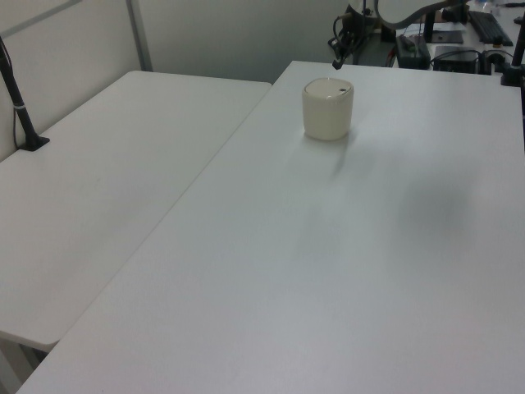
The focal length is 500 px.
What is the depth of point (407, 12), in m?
0.972
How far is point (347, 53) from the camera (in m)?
1.258
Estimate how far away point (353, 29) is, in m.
1.165
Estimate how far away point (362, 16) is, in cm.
114.6
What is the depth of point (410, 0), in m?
0.957
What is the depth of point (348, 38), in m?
1.200
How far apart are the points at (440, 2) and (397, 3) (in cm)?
8.0
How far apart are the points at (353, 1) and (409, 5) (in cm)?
19.3
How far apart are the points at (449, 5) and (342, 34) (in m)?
0.306
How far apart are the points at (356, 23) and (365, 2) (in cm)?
6.0
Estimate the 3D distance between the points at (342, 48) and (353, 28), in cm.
7.8
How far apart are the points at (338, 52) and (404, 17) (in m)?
0.256
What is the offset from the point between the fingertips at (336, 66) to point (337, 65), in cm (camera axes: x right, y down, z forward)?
0.0, 0.2, -1.7
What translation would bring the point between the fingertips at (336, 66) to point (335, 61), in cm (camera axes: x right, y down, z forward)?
-0.5, -0.7, -2.3
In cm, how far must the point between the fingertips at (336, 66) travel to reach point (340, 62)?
2.6
